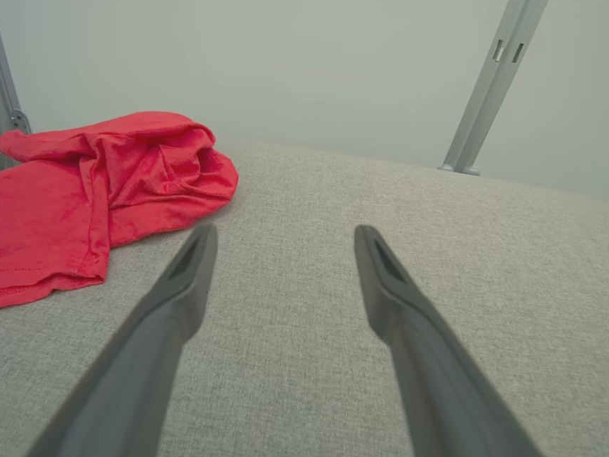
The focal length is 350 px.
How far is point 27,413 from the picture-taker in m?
0.144

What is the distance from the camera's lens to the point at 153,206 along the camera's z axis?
0.237 meters

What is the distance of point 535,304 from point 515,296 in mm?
13

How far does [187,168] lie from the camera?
0.257 metres

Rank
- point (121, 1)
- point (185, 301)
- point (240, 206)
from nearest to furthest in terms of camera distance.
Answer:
1. point (185, 301)
2. point (240, 206)
3. point (121, 1)

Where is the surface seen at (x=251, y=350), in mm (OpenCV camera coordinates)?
(-28, 66, 186)

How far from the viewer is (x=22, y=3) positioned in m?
0.540

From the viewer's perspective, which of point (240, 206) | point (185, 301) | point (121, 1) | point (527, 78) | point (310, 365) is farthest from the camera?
point (527, 78)

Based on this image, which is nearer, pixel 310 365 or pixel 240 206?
pixel 310 365

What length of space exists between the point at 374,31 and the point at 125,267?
0.593m

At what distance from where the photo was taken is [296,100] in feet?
2.246

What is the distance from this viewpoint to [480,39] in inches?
24.65

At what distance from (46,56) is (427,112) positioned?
75.2 cm

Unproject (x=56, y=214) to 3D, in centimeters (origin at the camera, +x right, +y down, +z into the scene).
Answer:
(-16.5, -0.9, 21.5)

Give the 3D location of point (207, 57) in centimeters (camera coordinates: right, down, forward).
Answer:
(-17.9, -31.9, 62.1)

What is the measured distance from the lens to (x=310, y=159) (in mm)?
391

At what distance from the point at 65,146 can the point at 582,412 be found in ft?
1.154

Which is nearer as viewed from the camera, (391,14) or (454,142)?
(391,14)

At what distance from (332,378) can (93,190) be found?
191 millimetres

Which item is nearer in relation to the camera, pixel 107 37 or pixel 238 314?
pixel 238 314

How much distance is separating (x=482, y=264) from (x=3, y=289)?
0.322 metres

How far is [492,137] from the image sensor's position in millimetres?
754

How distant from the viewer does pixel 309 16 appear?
1.931 ft
